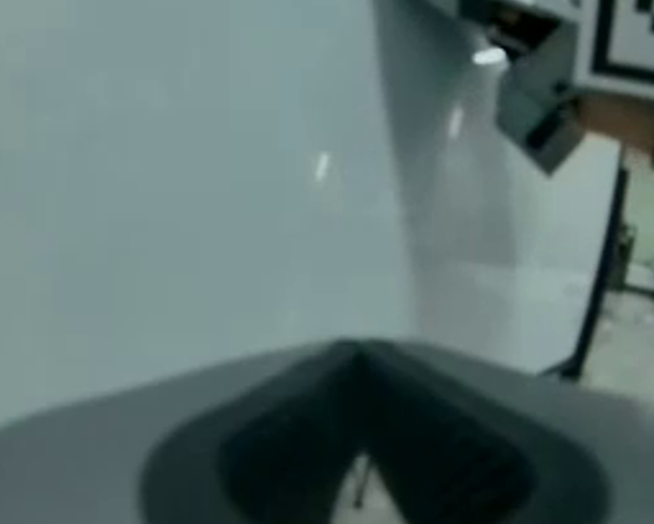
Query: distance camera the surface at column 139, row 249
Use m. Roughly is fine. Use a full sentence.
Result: The z-distance from the camera to the surface at column 139, row 249 is 0.19 m.
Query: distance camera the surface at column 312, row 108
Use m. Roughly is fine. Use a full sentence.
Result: The z-distance from the camera to the surface at column 312, row 108 is 0.21 m.
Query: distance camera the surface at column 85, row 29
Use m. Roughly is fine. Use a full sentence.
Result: The z-distance from the camera to the surface at column 85, row 29 is 0.14 m.
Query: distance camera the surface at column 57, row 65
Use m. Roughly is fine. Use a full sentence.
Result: The z-distance from the camera to the surface at column 57, row 65 is 0.14 m.
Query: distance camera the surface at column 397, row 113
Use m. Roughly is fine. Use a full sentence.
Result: The z-distance from the camera to the surface at column 397, row 113 is 0.25 m.
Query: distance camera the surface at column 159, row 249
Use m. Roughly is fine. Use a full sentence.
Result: The z-distance from the camera to the surface at column 159, row 249 is 0.20 m.
